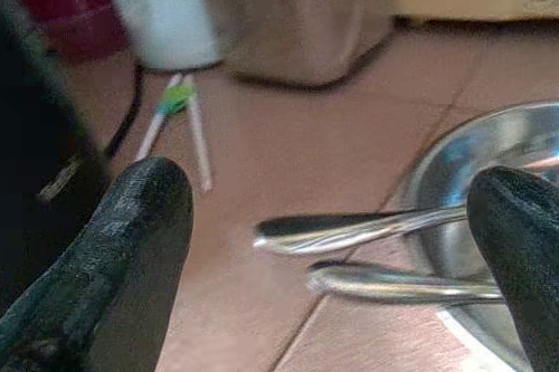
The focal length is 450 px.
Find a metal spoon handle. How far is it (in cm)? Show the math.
Pixel: (357, 275)
Edge pixels: (403, 303), (407, 271)
Size in pixels = sqrt((407 - 403)**2 + (303 - 271)**2) = 32 px
True size ~ 1.1 cm
Distance = focal length * true size / size in pixels = 450 * 1.1 / 32 = 15.5 cm
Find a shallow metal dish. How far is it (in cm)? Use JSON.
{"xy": [521, 135], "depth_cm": 21.8}
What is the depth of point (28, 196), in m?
0.186
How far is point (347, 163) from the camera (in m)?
0.260
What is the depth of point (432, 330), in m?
0.171
